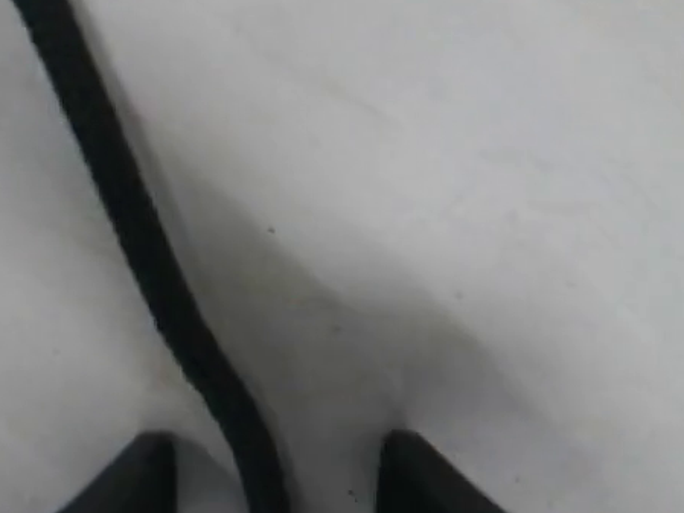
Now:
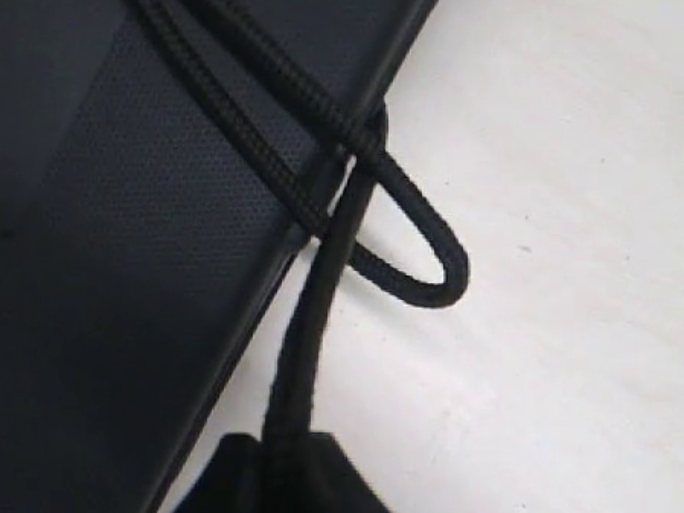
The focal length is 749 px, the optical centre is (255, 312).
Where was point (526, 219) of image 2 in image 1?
out of view
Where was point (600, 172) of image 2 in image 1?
out of view
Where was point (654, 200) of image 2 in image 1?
out of view
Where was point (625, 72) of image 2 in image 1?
out of view
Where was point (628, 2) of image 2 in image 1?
out of view
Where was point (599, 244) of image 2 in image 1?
out of view
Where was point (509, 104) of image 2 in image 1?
out of view
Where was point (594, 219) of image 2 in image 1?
out of view
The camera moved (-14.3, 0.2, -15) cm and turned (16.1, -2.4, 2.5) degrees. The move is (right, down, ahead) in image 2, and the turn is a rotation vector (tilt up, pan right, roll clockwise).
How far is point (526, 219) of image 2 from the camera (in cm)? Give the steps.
Match in image 1: out of view, so can't triangulate
Estimated depth: about 26.9 cm
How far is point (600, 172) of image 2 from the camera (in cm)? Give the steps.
Match in image 1: out of view, so can't triangulate
Estimated depth: about 26.9 cm
